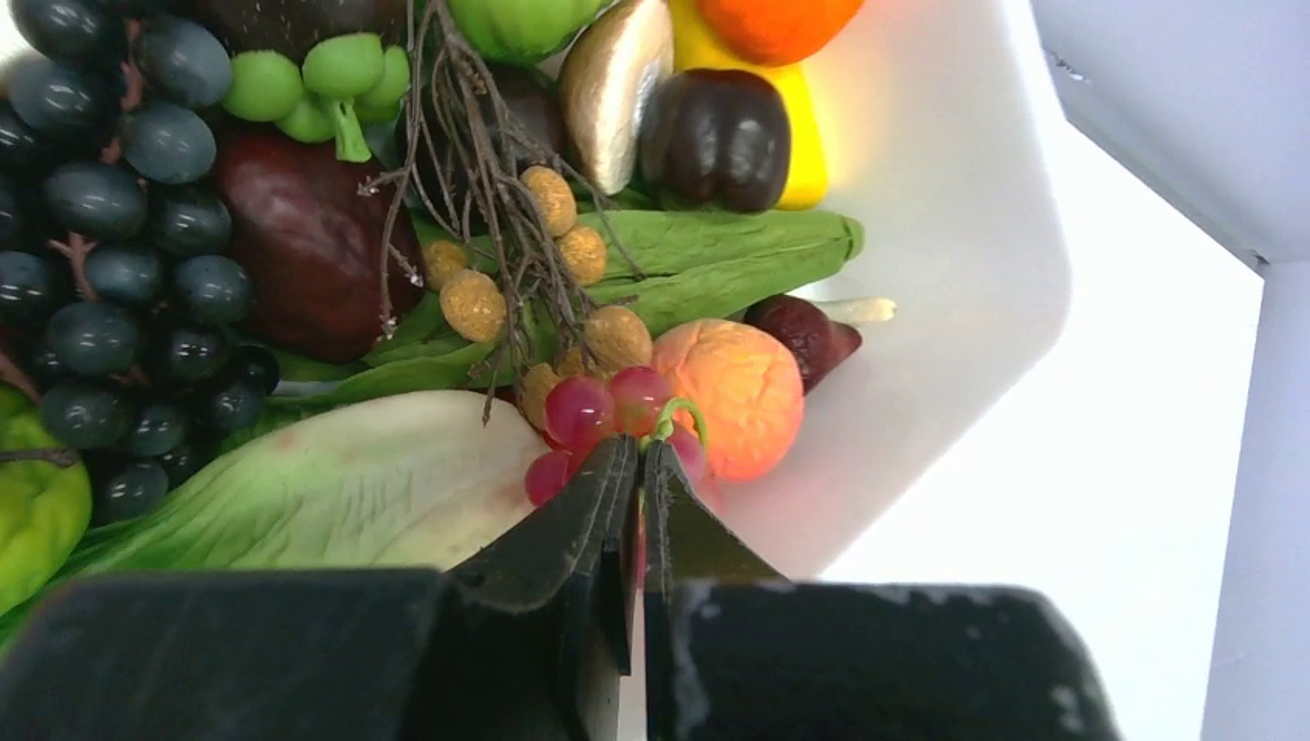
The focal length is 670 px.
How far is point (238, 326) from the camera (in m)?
0.203
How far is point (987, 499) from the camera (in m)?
0.491
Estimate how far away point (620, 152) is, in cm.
25.8
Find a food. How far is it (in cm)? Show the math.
Pixel: (725, 363)
Endpoints: (700, 321), (778, 463)
Span in pixels = sqrt((778 - 700)^2 + (463 - 321)^2) = 162 px
Real span: about 5.9 cm
Depth = focal length * real span / span in pixels = 670 * 5.9 / 162 = 24.4 cm
